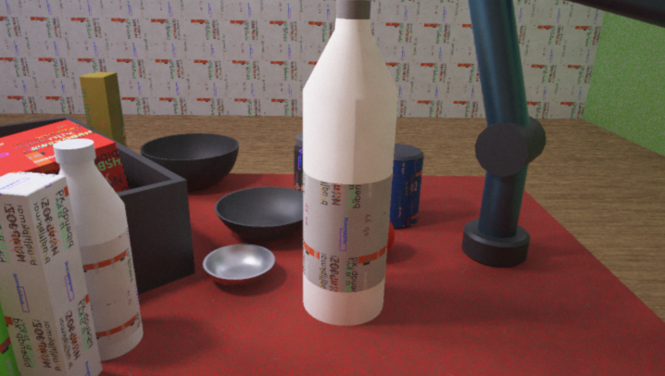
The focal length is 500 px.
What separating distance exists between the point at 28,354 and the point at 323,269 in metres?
0.258

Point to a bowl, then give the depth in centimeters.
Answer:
[194,148], 92.4 centimeters

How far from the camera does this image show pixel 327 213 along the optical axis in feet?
1.529

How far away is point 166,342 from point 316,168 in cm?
22.3

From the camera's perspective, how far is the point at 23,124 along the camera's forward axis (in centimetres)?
76.8

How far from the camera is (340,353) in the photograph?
1.533ft

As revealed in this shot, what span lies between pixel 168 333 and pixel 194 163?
34.8cm

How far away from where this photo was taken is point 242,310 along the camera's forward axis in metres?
0.526

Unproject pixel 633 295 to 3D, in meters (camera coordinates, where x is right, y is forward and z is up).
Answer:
(0.346, 0.572, -0.124)

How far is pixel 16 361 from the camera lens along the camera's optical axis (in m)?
0.398

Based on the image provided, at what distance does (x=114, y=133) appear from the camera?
785mm

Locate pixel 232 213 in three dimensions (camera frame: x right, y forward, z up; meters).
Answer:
(-0.146, 0.715, -0.037)

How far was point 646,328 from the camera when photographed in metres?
0.516

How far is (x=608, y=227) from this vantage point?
7.223 feet

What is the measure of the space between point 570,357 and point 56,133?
25.20 inches

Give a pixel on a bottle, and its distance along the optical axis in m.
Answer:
(347, 172), 0.447 m
